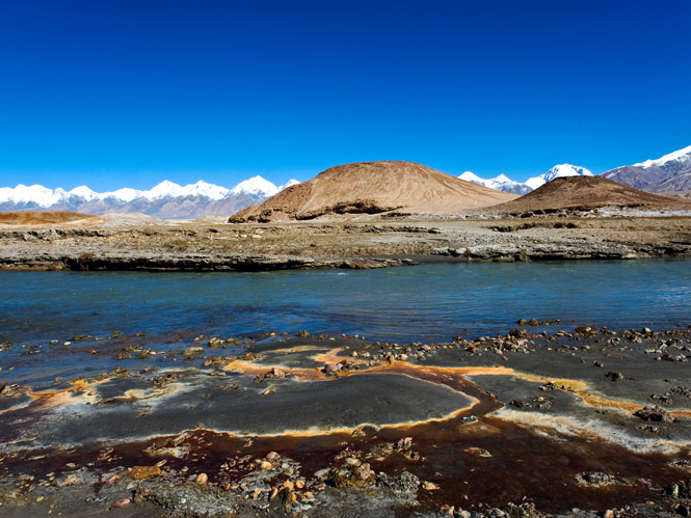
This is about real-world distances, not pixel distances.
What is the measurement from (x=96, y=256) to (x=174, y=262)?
4638 mm

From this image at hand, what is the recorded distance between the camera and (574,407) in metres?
5.26

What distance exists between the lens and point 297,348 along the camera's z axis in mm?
8491

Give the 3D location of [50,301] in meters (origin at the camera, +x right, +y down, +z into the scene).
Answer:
(-9.52, 1.38, 14.67)

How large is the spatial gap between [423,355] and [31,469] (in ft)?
17.9

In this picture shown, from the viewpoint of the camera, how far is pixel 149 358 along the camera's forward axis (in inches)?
315

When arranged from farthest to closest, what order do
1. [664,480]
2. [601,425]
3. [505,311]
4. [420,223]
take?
[420,223] > [505,311] > [601,425] > [664,480]

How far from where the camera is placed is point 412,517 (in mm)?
3399

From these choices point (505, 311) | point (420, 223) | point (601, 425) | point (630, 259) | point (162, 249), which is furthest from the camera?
point (420, 223)

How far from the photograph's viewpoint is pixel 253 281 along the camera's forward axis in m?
18.7

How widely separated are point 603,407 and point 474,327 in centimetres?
476

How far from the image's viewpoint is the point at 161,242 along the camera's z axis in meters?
30.3

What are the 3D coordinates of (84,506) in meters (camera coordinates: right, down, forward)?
(-2.06, 1.95, 3.58)

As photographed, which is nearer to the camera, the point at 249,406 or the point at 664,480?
the point at 664,480

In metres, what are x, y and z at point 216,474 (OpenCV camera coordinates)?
(-1.15, 1.93, 4.02)

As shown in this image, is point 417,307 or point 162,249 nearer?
point 417,307

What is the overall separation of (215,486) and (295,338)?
17.9ft

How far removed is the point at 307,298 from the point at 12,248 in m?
24.7

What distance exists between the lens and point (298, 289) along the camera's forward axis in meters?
16.5

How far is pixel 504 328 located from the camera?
9.82 meters

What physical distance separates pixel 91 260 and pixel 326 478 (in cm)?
2331

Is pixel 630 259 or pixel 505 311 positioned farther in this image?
pixel 630 259

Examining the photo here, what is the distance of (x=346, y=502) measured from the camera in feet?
11.8
